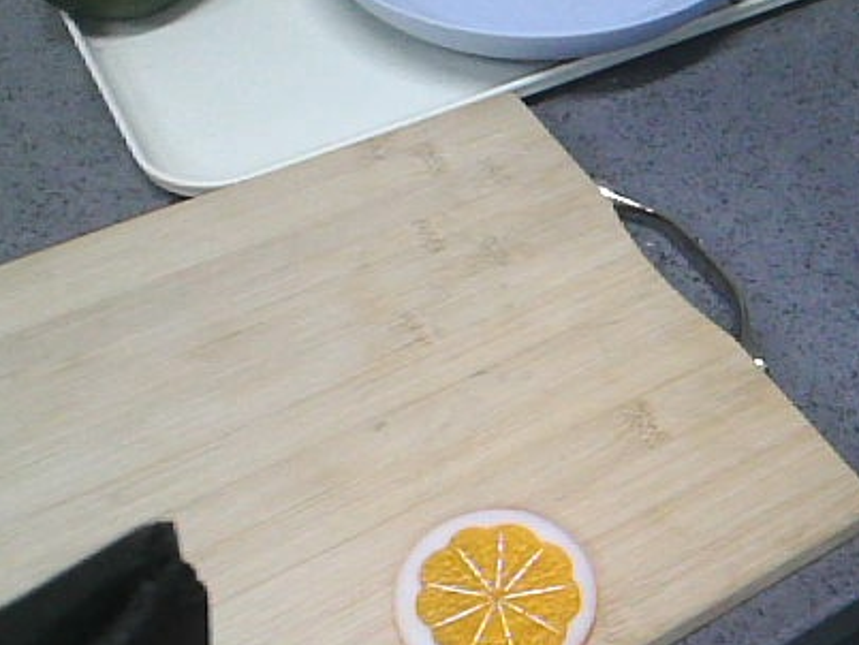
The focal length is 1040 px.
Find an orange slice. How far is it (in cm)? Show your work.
Position in the image: (496, 596)
Edge pixels: (394, 603), (595, 603)
Size in the image = 595 - 394 = 201 px
Physical size: about 5.8 cm
Distance = focal length * physical size / size in the image = 1040 * 5.8 / 201 = 30.0 cm
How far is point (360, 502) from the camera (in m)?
0.326
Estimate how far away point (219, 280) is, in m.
0.379
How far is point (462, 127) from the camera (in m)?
0.434
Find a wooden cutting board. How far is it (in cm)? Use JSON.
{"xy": [323, 406], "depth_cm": 34.7}
